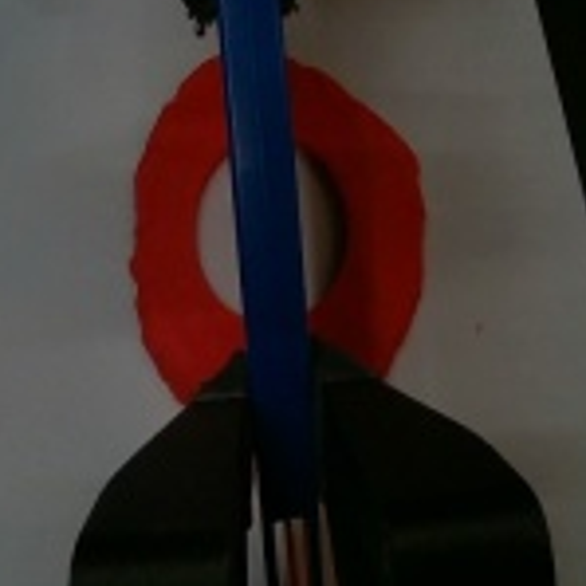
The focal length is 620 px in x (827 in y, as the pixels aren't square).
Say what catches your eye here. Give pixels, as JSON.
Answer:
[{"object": "blue handle", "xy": [249, 104]}]

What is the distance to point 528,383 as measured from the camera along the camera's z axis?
0.739 feet

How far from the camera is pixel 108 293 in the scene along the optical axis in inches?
8.76

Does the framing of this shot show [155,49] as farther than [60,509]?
Yes

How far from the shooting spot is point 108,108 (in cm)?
24.7

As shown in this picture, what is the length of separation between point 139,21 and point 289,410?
7.34 inches

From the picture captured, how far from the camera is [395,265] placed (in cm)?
22.9

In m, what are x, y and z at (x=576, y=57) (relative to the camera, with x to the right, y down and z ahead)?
(0.126, -0.079, 0.276)

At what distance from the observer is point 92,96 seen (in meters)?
0.25

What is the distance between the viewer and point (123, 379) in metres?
0.21

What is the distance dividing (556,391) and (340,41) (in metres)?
0.14

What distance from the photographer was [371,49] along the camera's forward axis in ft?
0.87

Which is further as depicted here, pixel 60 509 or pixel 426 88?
pixel 426 88

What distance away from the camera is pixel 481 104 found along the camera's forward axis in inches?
10.27

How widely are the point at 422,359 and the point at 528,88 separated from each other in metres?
0.11

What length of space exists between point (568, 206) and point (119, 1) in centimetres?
19.9

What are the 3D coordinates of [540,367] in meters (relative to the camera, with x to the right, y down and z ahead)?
(0.089, 0.020, 0.227)
